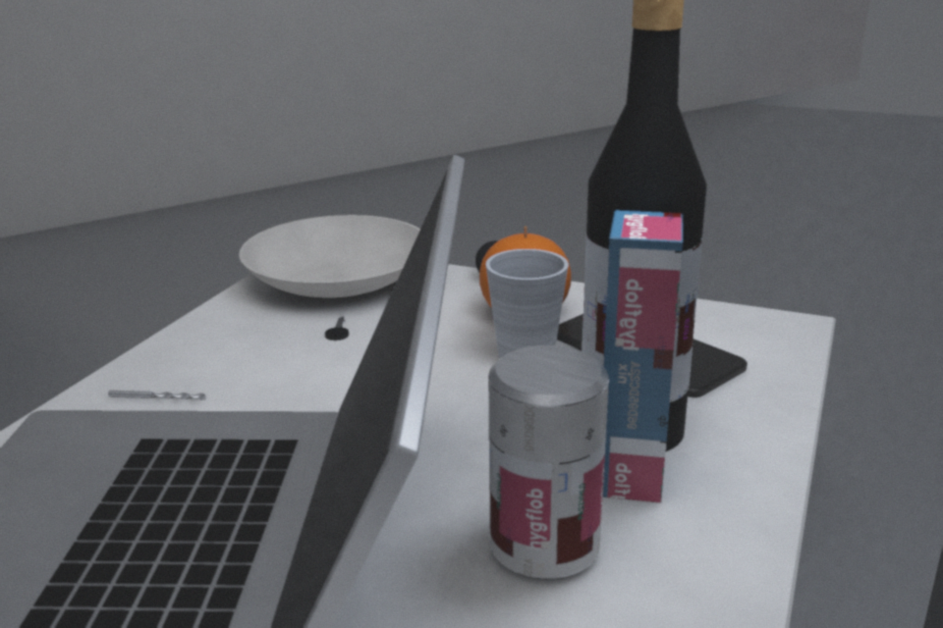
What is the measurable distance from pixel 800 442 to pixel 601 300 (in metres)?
0.184

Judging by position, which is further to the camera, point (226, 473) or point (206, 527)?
point (226, 473)

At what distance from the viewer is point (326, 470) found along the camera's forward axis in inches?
22.20

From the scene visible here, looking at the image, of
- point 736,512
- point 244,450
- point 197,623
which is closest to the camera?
point 197,623

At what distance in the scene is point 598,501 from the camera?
1.793 feet

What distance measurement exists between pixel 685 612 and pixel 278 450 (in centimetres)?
29.0

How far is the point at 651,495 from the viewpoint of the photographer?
61.6 cm

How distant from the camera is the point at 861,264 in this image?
9.671 feet

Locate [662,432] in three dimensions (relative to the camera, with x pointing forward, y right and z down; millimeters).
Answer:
(595, 118, 73)

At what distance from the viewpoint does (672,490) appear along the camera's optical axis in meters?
0.631

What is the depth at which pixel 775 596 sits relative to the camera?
1.765 feet

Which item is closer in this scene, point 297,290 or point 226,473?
point 226,473

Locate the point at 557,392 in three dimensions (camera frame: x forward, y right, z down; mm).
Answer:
(504, 45, 41)

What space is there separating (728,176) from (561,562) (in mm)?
3472

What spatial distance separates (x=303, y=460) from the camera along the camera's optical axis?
648 mm

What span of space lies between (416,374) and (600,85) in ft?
14.108

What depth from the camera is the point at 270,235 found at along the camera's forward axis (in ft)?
3.265
